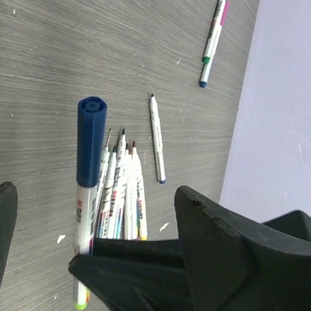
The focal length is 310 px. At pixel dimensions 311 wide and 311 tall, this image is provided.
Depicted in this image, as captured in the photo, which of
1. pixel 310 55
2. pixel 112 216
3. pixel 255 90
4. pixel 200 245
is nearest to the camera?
pixel 200 245

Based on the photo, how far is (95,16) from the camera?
260 millimetres

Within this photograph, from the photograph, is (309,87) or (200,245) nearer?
(200,245)

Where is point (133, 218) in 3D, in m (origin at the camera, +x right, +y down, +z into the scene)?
(-0.027, 0.077, 0.377)

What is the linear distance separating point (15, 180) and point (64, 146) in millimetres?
55

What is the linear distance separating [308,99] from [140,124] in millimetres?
437

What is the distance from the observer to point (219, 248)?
9.7cm

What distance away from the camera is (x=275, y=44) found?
682 millimetres

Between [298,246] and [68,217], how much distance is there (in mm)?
238

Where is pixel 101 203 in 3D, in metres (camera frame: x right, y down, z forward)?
(-0.058, 0.052, 0.323)

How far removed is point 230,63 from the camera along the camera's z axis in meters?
0.607

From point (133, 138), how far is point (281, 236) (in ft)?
0.906

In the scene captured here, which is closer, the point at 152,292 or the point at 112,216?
the point at 152,292

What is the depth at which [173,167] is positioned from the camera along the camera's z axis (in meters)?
0.474

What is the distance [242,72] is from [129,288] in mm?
612

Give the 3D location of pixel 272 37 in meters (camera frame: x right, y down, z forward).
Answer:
(0.239, -0.245, 0.684)

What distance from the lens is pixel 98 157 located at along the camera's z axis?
13.7 centimetres

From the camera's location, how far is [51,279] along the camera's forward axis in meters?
0.278

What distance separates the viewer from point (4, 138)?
0.665ft

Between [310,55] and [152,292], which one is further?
[310,55]

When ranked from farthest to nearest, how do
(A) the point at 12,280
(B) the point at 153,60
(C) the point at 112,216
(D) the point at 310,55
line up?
(D) the point at 310,55, (B) the point at 153,60, (C) the point at 112,216, (A) the point at 12,280

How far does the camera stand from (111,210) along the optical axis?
1.087ft

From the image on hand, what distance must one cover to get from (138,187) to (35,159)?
0.166 metres
